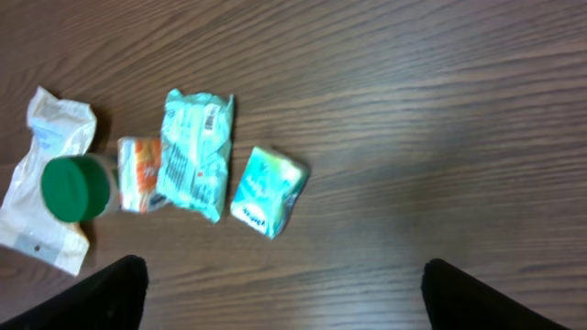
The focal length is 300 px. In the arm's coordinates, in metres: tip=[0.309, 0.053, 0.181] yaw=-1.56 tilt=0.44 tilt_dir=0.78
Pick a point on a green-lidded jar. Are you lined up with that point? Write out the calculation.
Green-lidded jar: at (80, 193)
Where the gripper would land: (356, 179)
Error right in the picture ≈ -0.246 m
Error up in the picture ≈ -0.015 m
Picture right, in the arm's axes = (cos(yaw), sin(yaw)) = (cos(-1.56), sin(-1.56)) = (0.011, -1.000)
Picture up, in the arm's axes = (-sin(yaw), cos(yaw)) = (1.000, 0.011)
Move = error right · picture right + error up · picture up = -0.246 · (0.011, -1.000) + (-0.015) · (1.000, 0.011) = (-0.018, 0.246) m
Target = tip + move = (0.309, 0.053) + (-0.018, 0.246) = (0.291, 0.299) m
Length of the move = √((-0.018)² + 0.246²) = 0.247 m
Lined up (within 0.02 m)? 0.247 ≥ 0.02, so no
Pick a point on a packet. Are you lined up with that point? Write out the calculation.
Packet: at (196, 126)
Where the gripper would land: (356, 179)
Error right in the picture ≈ -0.159 m
Error up in the picture ≈ 0.048 m
Picture right, in the arm's axes = (cos(yaw), sin(yaw)) = (cos(-1.56), sin(-1.56)) = (0.011, -1.000)
Picture up, in the arm's axes = (-sin(yaw), cos(yaw)) = (1.000, 0.011)
Move = error right · picture right + error up · picture up = -0.159 · (0.011, -1.000) + 0.048 · (1.000, 0.011) = (0.046, 0.160) m
Target = tip + move = (0.309, 0.053) + (0.046, 0.160) = (0.355, 0.213) m
Length of the move = √(0.046² + 0.160²) = 0.166 m
Lined up (within 0.02 m)? 0.166 ≥ 0.02, so no
